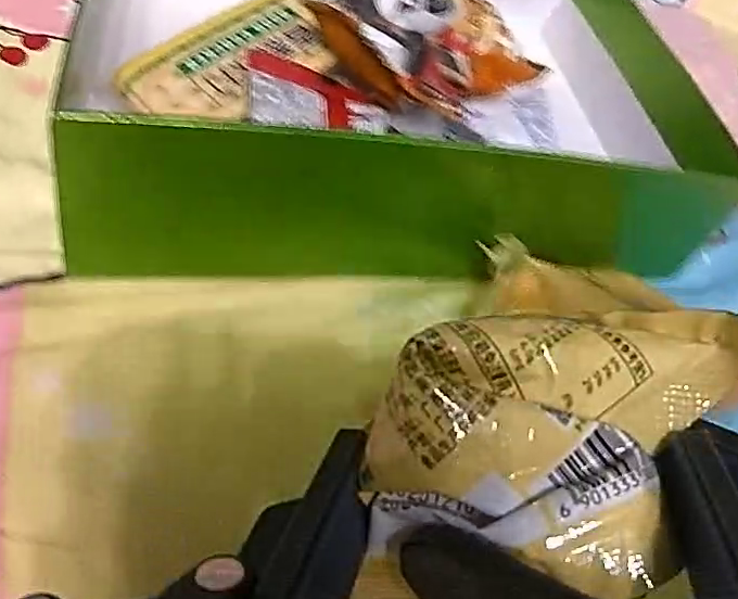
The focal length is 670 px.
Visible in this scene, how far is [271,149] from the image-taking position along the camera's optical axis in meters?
0.179

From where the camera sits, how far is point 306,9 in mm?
276

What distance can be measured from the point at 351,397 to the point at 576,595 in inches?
5.45

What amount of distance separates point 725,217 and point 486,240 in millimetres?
115

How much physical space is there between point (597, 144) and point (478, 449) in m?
0.292

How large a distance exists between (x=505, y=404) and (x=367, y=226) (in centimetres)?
12.9

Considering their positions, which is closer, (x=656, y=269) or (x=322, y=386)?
(x=322, y=386)

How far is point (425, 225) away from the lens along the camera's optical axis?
224 millimetres

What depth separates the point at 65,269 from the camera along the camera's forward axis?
204mm

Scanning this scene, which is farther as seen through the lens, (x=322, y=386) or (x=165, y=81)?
(x=165, y=81)

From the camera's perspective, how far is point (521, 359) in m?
0.101

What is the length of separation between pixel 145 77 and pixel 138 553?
6.72 inches

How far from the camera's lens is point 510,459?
0.096 metres

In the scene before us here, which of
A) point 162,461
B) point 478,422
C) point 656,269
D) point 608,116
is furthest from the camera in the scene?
point 608,116

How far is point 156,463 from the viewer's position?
7.27 inches

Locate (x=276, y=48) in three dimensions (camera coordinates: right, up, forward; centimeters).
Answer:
(-4.2, 10.2, 26.0)

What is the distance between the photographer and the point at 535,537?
0.311 feet

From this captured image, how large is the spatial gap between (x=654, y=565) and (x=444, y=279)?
17.0 centimetres

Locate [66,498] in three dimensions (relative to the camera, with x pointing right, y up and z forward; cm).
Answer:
(-8.8, -5.5, 16.9)

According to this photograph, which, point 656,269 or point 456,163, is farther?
point 656,269

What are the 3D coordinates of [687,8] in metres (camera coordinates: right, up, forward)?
(0.297, 0.287, 0.548)

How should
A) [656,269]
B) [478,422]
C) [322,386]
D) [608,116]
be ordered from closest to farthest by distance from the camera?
1. [478,422]
2. [322,386]
3. [656,269]
4. [608,116]

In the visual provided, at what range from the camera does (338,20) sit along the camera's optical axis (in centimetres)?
24.5
